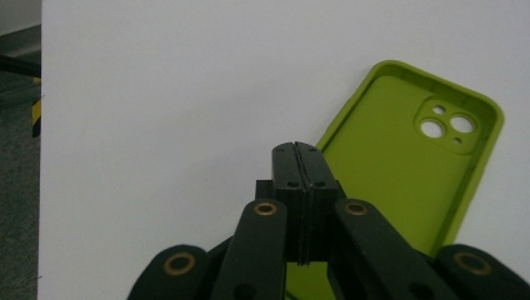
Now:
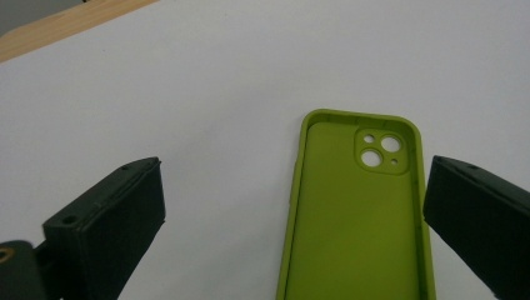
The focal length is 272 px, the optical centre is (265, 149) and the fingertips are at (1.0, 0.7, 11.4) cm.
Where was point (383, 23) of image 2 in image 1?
out of view
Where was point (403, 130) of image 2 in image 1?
[483, 116]
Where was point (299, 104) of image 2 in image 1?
[370, 55]
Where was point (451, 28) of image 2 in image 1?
out of view
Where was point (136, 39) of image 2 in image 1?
out of view
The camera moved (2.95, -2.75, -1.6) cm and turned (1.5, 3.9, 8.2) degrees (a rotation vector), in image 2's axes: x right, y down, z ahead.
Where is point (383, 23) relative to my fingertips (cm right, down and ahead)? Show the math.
Match in image 1: out of view, so can't triangulate
Depth ≈ 25.2 cm
Right of the camera ≈ 11.0 cm
Down from the camera ≈ -11.9 cm
Offset = (right, down, depth) - fingertips = (11.0, -11.9, 25.2) - (1.0, 0.7, 11.4) = (10.0, -12.6, 13.8) cm
Between the fingers? no
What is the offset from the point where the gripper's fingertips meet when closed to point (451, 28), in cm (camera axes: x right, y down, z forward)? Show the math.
Match in image 1: out of view, so can't triangulate
Depth ≈ 24.1 cm
Right of the camera ≈ 16.7 cm
Down from the camera ≈ -10.9 cm
Offset = (right, down, depth) - fingertips = (16.7, -10.9, 24.1) - (1.0, 0.7, 11.4) = (15.7, -11.6, 12.7) cm
Between the fingers? no
